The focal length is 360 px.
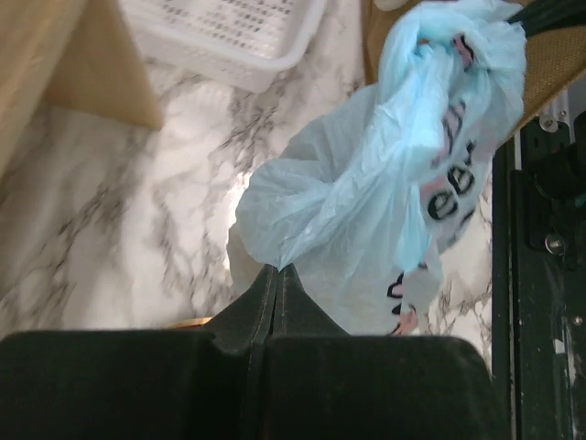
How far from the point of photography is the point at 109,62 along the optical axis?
324 millimetres

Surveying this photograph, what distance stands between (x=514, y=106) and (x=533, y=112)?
0.215 meters

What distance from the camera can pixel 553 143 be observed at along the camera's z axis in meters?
0.508

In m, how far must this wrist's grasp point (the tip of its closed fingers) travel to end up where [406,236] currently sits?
0.066

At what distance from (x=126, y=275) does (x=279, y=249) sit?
300mm

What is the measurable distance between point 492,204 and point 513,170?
67mm

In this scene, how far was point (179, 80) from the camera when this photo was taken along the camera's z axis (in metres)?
0.455

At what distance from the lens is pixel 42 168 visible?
401 mm

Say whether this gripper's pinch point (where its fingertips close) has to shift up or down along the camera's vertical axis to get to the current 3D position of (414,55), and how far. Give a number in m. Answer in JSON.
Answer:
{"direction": "up", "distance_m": 0.104}

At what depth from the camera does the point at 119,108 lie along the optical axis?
0.401 metres

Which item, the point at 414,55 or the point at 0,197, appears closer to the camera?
the point at 414,55

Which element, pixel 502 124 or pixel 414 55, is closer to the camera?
pixel 414 55

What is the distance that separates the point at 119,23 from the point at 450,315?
44.5 centimetres

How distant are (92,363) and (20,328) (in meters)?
0.424

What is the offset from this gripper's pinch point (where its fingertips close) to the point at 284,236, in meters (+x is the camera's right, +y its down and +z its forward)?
(0.002, -0.014, 0.000)

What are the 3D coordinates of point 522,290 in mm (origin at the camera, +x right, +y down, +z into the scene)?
(287, 83, 448)

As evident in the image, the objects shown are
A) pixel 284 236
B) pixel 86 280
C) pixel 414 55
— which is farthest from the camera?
pixel 86 280

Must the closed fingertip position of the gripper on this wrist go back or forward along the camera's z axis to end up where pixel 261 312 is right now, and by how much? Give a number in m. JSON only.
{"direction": "back", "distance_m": 0.058}

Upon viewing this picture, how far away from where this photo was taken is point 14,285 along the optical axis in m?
0.365

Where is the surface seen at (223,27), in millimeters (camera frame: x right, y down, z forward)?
(-96, -264, 479)

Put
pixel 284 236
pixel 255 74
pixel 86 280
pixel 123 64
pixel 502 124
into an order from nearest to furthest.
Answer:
pixel 284 236, pixel 502 124, pixel 123 64, pixel 86 280, pixel 255 74

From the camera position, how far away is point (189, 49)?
386 mm

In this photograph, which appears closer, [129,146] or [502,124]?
[502,124]

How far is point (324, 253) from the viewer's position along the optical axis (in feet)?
0.557

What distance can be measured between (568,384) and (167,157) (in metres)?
0.549

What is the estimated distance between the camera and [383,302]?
0.194 metres

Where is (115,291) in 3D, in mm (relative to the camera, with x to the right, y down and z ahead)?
(-191, 72, 378)
